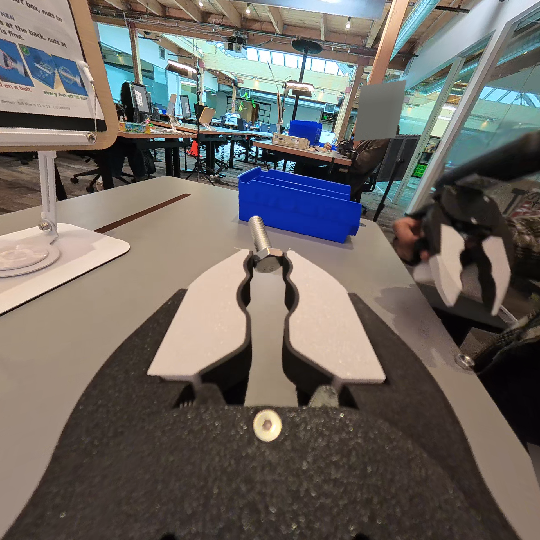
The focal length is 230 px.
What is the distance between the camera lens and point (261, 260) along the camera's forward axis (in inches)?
4.97

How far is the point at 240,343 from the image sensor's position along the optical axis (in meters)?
0.072

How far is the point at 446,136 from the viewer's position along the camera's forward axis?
3347 millimetres

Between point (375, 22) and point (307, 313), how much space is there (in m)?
7.385

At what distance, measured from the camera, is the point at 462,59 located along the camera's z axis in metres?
3.575

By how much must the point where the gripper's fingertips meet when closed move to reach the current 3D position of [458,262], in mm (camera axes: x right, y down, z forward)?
(210, 1, 108)

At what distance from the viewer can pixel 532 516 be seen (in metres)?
0.163

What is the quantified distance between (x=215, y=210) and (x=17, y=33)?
39.3 centimetres

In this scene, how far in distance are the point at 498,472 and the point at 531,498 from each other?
0.020 m

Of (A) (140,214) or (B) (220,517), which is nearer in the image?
(B) (220,517)

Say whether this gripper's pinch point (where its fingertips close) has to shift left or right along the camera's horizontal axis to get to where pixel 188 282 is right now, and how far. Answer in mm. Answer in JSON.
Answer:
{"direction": "left", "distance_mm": 116}

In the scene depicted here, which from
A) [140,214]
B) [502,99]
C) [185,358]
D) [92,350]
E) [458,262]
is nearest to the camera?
[185,358]

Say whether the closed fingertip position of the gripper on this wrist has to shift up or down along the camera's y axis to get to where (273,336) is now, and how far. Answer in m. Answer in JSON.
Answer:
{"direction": "down", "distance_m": 0.088}

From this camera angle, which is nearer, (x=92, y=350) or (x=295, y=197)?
(x=92, y=350)

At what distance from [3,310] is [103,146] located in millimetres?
243

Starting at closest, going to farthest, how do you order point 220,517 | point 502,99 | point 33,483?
point 220,517 < point 33,483 < point 502,99

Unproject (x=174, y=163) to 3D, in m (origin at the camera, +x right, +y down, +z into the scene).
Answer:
(-1.345, -1.504, 3.192)

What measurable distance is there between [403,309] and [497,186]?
0.633ft

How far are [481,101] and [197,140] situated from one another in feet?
12.806

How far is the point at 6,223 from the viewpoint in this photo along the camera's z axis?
377mm

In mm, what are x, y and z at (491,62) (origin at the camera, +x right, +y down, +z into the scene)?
(2783, -2600, 2843)

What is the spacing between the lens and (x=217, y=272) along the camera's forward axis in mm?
105

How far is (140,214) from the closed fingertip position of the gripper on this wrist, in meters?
0.468

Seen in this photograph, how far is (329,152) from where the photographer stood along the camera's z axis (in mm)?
2112

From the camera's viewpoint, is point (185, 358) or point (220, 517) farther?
point (185, 358)

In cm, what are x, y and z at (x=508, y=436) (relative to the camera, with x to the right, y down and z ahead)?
(22.0, 15.5, 21.0)

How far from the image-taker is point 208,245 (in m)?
0.427
